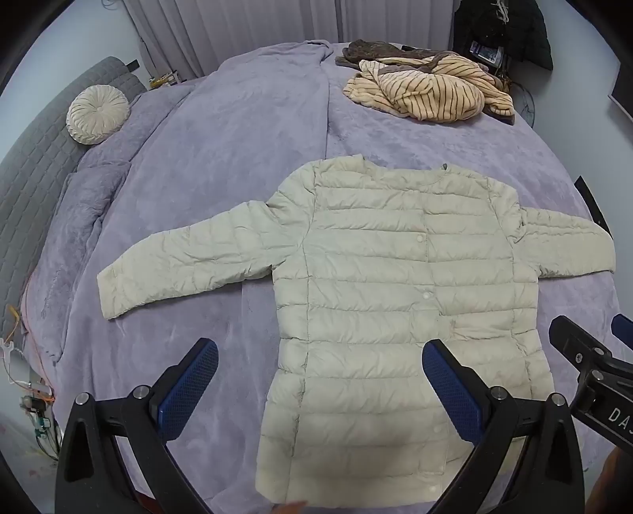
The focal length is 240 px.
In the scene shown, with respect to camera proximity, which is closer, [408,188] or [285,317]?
[285,317]

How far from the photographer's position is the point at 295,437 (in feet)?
0.742

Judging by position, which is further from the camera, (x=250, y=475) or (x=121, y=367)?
(x=121, y=367)

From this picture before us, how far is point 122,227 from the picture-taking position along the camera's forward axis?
0.474 metres

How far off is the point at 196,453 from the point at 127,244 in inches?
18.36

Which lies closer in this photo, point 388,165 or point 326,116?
point 388,165

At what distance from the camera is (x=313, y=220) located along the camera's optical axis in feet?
1.232

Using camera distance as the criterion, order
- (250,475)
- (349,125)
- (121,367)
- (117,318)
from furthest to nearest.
1. (349,125)
2. (117,318)
3. (121,367)
4. (250,475)

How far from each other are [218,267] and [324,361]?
212 millimetres

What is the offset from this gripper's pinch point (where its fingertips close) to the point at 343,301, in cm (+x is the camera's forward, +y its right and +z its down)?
(17.2, 3.1, 0.4)

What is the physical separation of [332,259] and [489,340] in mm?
256

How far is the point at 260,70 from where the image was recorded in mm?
732

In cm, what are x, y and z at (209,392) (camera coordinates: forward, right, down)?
(29.8, -15.9, 17.7)

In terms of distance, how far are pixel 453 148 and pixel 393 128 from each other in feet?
0.516

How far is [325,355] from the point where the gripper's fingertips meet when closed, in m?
0.147

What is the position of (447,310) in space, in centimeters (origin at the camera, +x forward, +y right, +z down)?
(30.4, 17.9, 5.6)

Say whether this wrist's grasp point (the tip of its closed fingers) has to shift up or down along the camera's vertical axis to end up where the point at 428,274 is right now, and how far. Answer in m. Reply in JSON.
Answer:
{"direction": "up", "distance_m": 0.028}

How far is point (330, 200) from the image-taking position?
38.5 centimetres

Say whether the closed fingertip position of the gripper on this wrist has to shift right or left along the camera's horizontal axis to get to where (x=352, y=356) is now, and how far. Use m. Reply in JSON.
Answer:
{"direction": "right", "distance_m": 0.038}

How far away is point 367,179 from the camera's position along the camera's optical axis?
0.391 metres

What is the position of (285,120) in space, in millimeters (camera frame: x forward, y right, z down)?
(532, -86, -382)

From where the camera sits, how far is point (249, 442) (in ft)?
0.853

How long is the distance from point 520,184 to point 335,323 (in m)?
0.525

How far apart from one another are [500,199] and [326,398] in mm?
435

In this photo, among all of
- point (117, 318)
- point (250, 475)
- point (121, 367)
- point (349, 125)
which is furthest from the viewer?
point (349, 125)

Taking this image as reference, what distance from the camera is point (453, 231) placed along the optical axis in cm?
34.7

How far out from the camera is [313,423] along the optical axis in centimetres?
23.1
